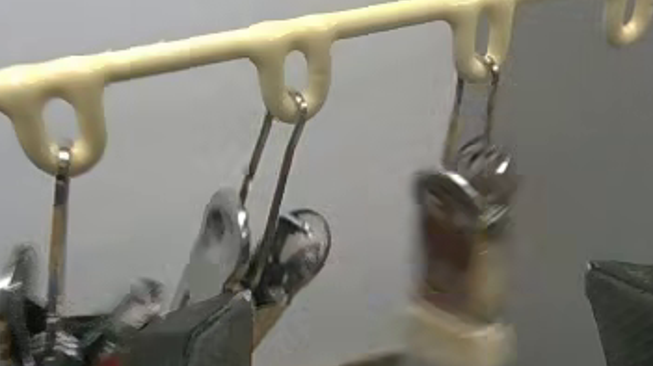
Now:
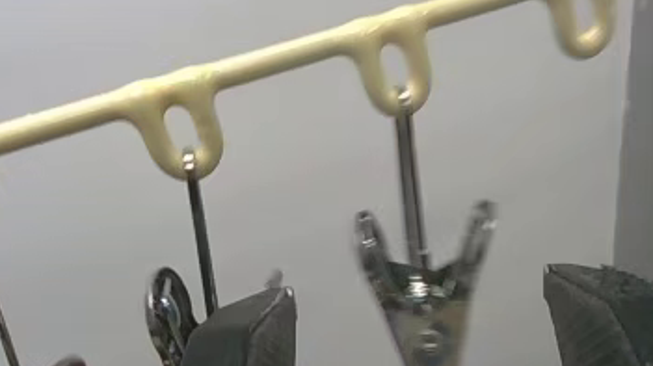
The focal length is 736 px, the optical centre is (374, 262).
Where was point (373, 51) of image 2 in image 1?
moved
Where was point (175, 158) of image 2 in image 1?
moved
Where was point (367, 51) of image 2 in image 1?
moved
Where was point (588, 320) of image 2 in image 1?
on the gripper
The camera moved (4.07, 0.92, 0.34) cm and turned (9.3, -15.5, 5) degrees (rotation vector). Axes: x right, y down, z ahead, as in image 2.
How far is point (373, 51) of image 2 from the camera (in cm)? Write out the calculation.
In image 1: it moved, so can't triangulate
Depth by eye: about 17.9 cm
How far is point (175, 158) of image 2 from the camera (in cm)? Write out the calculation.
In image 1: it moved, so can't triangulate
Depth by eye: about 19.0 cm
